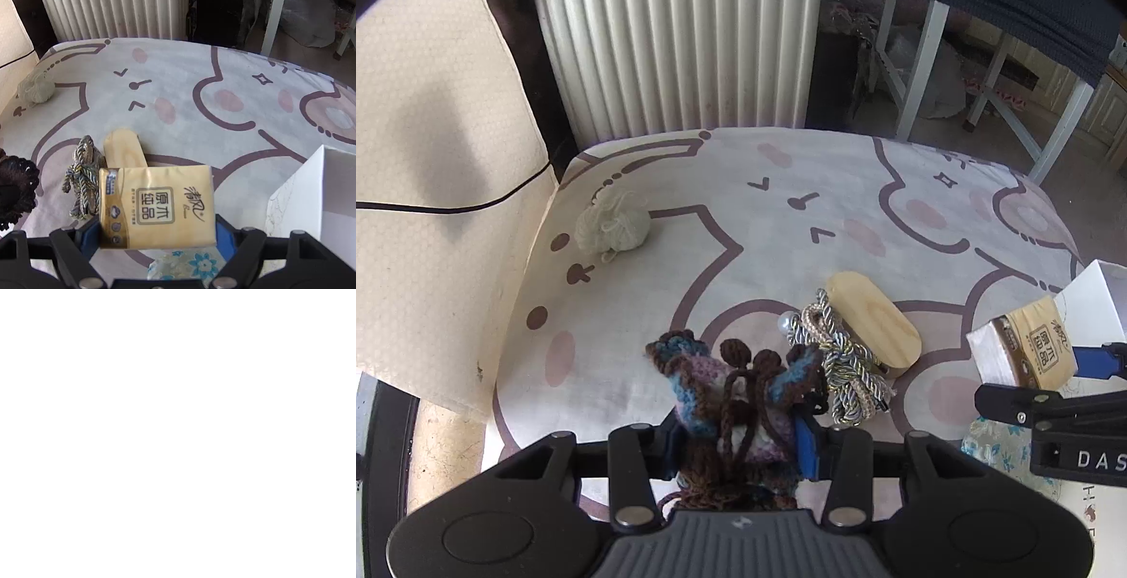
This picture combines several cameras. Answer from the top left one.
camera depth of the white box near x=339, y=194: 18.1 centimeters
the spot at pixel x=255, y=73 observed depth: 36.3 centimeters
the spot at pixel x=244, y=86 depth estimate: 34.5 centimeters
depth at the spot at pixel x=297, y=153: 26.8 centimeters
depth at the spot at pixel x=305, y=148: 27.1 centimeters
